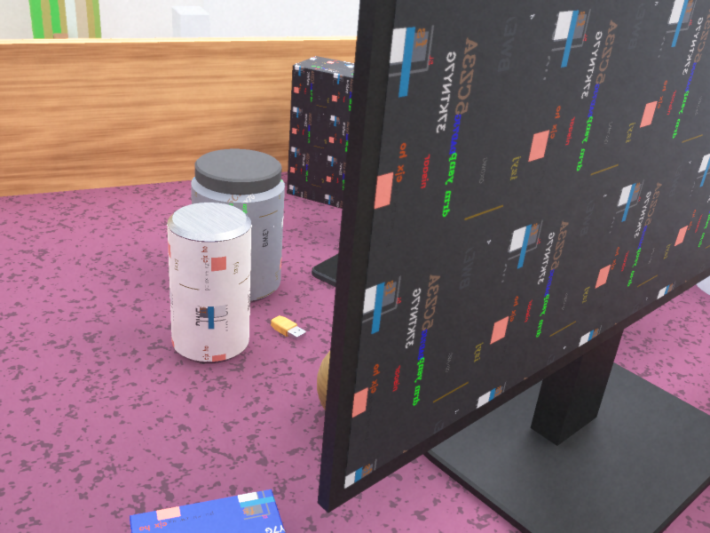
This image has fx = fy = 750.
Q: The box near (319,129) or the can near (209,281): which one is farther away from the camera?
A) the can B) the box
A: B
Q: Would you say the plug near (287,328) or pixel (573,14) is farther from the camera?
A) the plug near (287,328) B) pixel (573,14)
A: A
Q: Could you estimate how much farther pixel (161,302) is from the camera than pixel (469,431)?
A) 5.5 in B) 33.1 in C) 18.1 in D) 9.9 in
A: A
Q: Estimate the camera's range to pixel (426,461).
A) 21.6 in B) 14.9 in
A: A
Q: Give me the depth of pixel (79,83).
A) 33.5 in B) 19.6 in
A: A
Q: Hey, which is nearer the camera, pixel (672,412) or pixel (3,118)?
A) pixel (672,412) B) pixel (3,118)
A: A
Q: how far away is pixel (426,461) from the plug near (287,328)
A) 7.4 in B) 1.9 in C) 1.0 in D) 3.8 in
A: A
